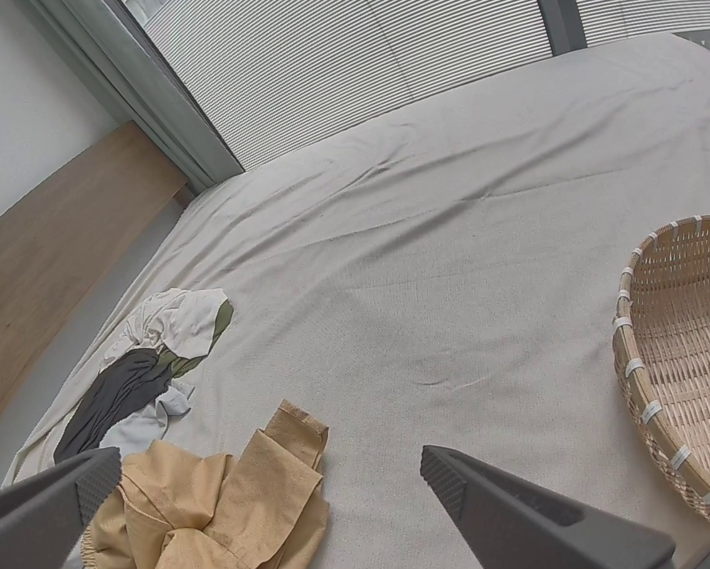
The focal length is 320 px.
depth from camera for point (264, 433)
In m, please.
About 0.332 m.
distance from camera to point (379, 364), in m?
About 0.391 m.
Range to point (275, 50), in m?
About 1.043 m.
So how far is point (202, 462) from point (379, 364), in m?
About 0.244 m.
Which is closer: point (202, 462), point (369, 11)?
Point (202, 462).
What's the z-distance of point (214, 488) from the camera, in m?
About 0.295 m.
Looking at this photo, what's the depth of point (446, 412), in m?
About 0.318 m.
